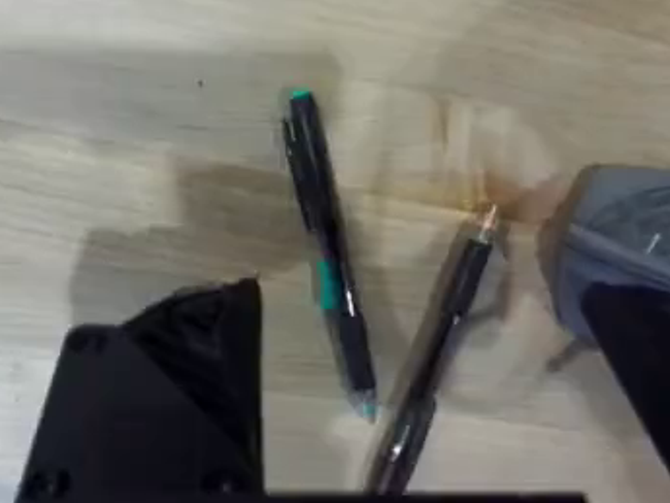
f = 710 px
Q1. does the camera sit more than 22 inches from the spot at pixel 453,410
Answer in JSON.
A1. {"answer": false}

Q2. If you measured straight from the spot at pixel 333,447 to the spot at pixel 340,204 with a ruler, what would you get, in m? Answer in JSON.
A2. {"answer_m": 0.107}

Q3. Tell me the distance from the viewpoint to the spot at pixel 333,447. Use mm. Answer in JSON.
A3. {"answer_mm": 315}

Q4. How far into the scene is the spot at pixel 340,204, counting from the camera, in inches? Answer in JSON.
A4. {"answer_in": 11.8}

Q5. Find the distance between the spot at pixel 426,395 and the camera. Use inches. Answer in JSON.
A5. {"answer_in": 12.6}

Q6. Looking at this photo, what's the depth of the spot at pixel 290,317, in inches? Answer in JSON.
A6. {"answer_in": 11.8}

